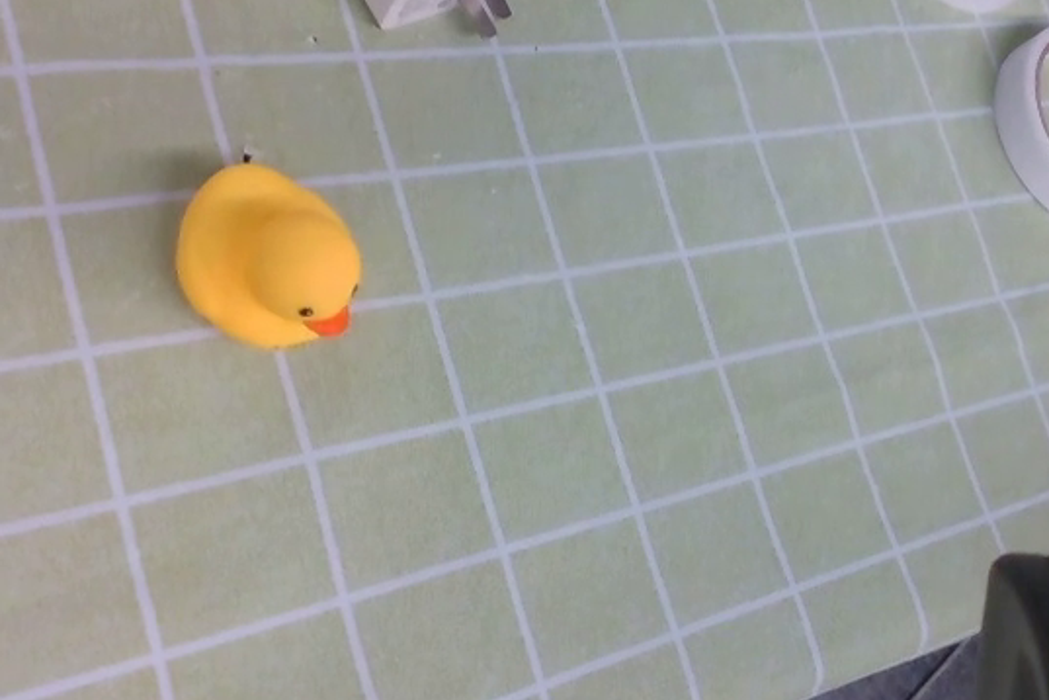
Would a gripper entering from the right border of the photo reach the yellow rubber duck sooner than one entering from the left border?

no

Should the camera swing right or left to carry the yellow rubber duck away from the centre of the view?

right

